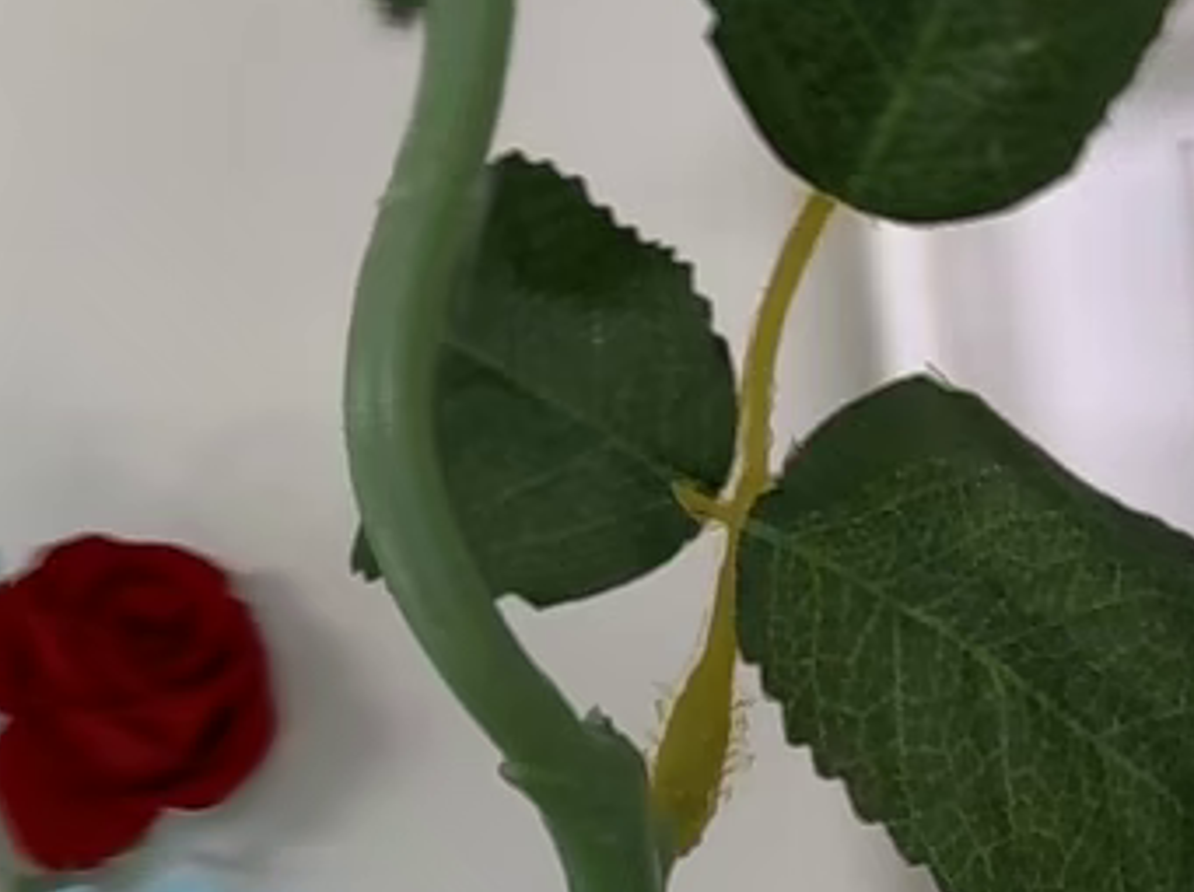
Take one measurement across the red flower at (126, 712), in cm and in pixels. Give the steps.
Real size ≈ 7.9 cm
Edges: (47, 554), (172, 805)
Apparent size = √((172 - 47)² + (805 - 554)²) = 280 px
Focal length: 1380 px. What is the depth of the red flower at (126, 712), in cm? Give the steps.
Distance from the camera = focal length · real size / apparent size = 1380 · 7.9 / 280 = 38.9 cm
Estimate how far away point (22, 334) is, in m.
0.45
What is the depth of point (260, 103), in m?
0.40
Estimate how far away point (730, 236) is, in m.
0.36
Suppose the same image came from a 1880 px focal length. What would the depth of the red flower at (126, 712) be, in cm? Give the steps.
Distance from the camera = focal length · real size / apparent size = 1880 · 7.9 / 280 = 53.0 cm
